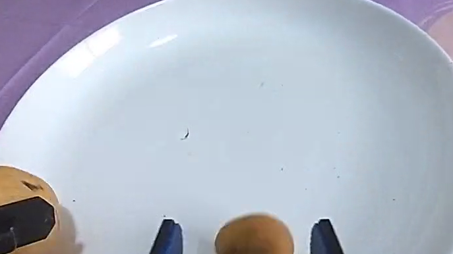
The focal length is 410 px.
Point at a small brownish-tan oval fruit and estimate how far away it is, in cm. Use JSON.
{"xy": [255, 249], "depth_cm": 14.7}
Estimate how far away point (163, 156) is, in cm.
21.7
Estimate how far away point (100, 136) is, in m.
0.236
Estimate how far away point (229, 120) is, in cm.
22.5
